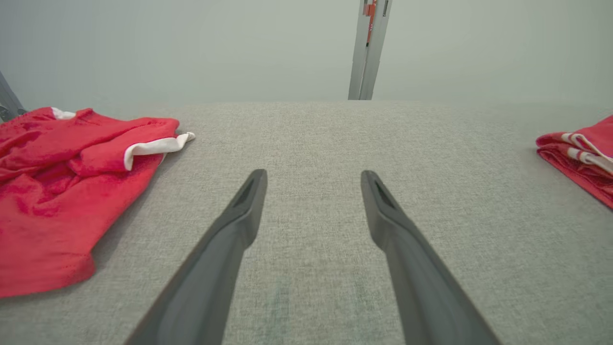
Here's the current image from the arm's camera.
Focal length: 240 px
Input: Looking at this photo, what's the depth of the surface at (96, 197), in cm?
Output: That's 18.1 centimetres.
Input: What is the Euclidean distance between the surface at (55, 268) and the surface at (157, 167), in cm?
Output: The distance is about 11.7 centimetres.
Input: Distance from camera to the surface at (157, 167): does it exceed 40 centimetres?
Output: No
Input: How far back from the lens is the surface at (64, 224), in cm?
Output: It's 15.5 centimetres away.
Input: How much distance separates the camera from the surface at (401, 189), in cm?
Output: It's roughly 21.7 centimetres from the lens.
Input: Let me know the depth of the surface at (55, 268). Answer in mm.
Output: I'd say 140 millimetres.
